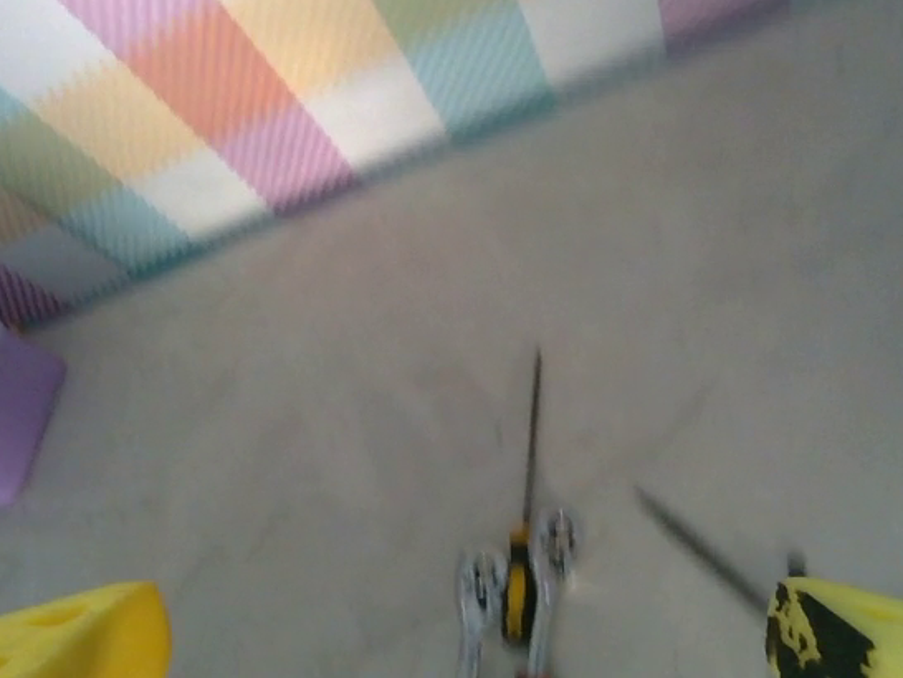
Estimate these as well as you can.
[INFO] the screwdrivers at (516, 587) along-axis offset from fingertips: 0.188 m
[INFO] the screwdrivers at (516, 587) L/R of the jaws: right
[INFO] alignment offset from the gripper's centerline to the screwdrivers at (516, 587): 0.030 m to the right, then 0.182 m down
